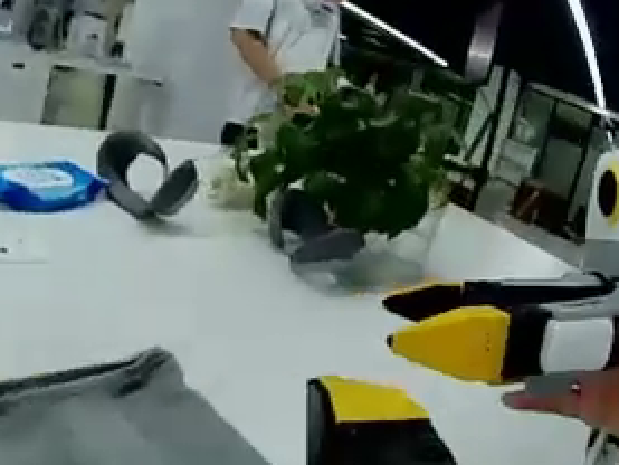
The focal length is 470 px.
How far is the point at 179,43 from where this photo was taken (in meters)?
3.250

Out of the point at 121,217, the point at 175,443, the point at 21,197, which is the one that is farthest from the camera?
the point at 121,217

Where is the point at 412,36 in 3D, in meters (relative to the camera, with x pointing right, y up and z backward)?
(1.416, 2.294, -5.467)

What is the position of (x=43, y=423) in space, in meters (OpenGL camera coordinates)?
(-0.145, -0.119, -0.232)

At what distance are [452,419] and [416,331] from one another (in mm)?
322

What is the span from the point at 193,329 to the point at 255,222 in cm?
39.5

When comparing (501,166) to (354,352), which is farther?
(501,166)

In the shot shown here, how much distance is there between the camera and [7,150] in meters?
0.713

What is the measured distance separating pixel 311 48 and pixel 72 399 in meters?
1.778

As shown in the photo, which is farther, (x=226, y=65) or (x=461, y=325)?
(x=226, y=65)

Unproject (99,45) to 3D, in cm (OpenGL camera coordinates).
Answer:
(-165.6, 152.9, -336.0)

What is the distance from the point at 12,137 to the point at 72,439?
79.2 cm

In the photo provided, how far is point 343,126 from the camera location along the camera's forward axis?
0.720 metres

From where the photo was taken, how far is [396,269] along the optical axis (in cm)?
85.4

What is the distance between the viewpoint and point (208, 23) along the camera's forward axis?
3.164 meters

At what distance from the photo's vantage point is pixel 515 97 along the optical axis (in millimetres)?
5993

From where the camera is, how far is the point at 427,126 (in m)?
0.789

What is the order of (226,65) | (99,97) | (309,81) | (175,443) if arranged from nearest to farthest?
(175,443), (309,81), (226,65), (99,97)

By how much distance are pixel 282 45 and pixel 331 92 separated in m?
1.157

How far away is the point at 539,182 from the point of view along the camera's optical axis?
5950 mm

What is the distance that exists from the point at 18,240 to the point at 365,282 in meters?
0.503

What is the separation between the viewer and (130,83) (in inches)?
134.09

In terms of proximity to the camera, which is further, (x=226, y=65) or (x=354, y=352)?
(x=226, y=65)
